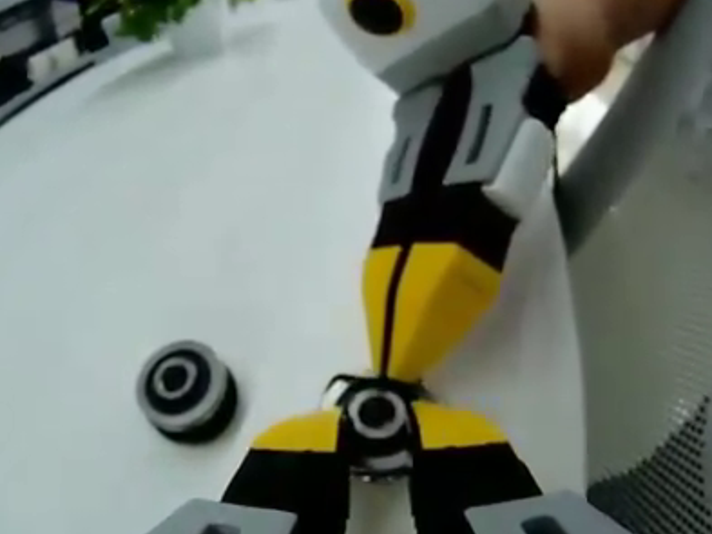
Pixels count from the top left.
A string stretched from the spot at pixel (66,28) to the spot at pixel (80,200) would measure 266.7 centimetres.
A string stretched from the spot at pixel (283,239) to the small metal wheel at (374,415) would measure 12.8 centimetres.
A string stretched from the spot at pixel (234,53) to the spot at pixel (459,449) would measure 73.4 centimetres.
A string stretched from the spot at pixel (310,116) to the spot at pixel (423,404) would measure 30.6 centimetres.
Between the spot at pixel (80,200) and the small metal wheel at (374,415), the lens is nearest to the small metal wheel at (374,415).
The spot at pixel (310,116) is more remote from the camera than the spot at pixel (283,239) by 12.4 centimetres.
